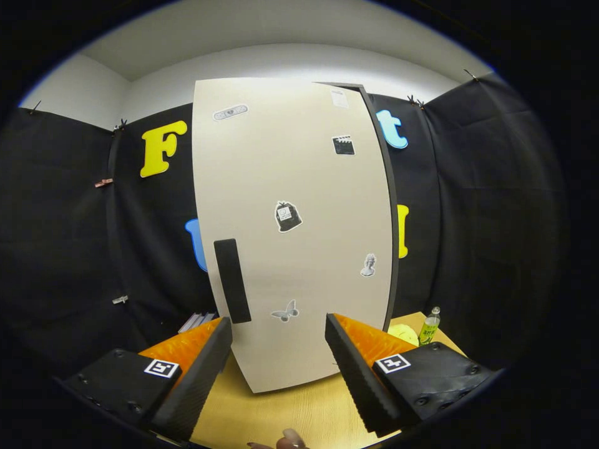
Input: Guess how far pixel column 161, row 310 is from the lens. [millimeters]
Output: 737 mm.
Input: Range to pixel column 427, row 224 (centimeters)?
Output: 94.6 cm.
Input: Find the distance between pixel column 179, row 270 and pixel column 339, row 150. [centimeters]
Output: 82.7 cm.
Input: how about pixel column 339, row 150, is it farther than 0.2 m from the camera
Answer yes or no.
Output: Yes.
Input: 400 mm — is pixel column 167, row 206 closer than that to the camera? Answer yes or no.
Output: No.
